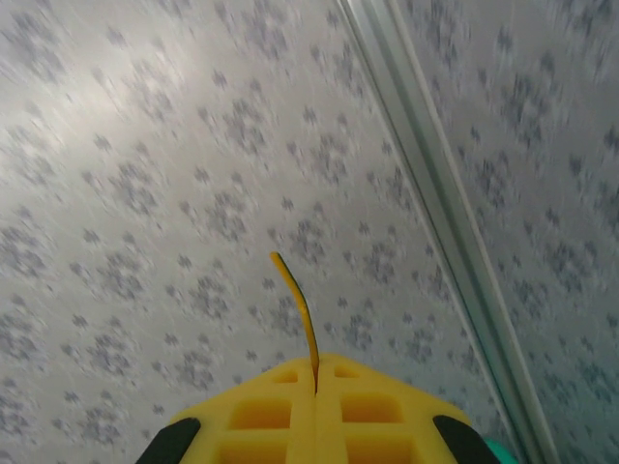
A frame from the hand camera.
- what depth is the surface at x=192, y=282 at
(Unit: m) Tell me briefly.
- Roughly 0.377 meters.
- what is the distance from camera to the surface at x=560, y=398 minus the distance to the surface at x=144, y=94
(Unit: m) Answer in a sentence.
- The surface at x=560, y=398 is farther by 0.096 meters.
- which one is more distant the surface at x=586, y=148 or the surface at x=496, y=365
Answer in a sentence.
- The surface at x=496, y=365 is further.
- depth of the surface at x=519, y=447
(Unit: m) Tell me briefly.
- Maybe 0.535 meters.
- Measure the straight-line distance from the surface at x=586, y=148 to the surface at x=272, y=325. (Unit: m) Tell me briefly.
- Roughly 0.317 meters.
